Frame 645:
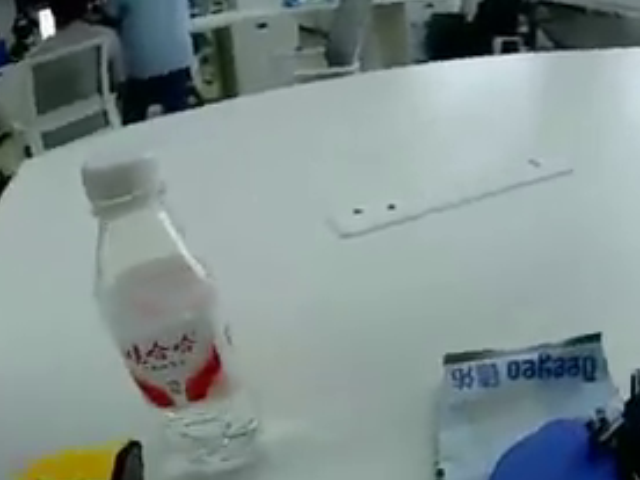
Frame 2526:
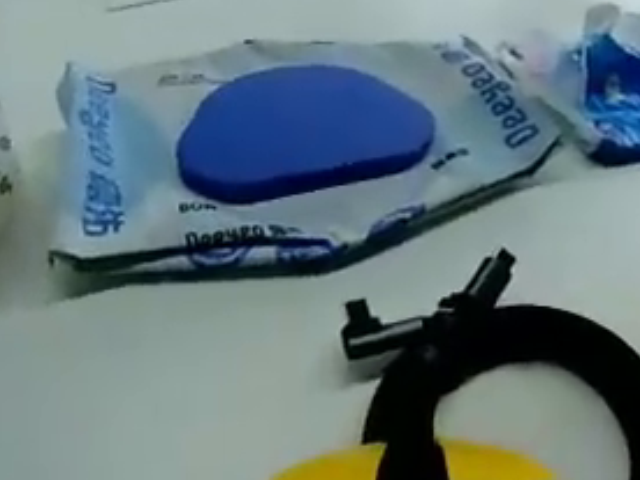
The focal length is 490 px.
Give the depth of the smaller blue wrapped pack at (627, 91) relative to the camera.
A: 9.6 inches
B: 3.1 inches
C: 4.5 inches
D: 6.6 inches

A

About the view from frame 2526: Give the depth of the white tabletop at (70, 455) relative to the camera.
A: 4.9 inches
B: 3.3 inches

A

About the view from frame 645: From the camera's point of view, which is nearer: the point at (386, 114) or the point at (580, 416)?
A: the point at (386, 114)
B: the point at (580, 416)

B

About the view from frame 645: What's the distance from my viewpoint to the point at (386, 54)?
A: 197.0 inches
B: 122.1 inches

B

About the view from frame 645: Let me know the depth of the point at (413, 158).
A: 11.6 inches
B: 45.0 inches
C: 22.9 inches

C

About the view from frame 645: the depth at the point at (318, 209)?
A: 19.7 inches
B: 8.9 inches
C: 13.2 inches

A

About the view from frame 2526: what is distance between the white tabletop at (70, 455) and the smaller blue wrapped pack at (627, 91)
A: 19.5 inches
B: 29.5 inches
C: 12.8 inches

C

